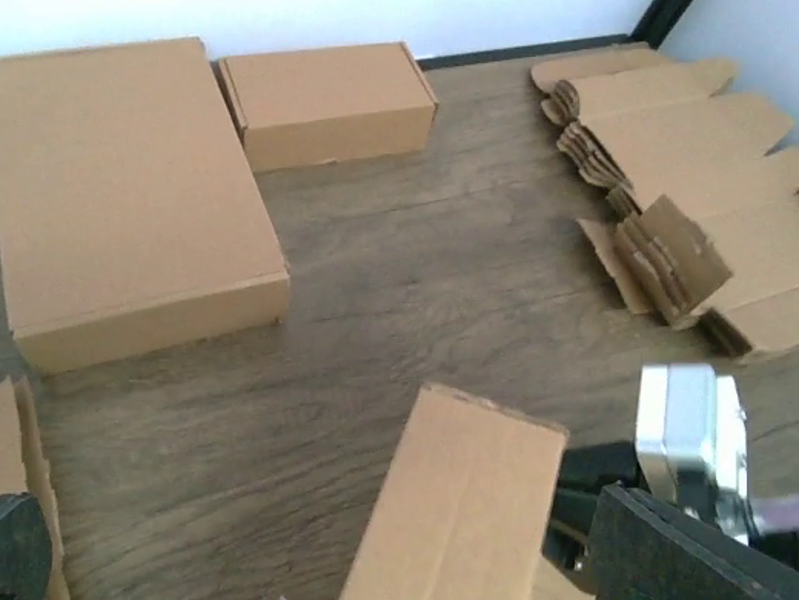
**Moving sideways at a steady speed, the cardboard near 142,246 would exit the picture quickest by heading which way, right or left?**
Left

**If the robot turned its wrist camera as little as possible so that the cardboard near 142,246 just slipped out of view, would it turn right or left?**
Right

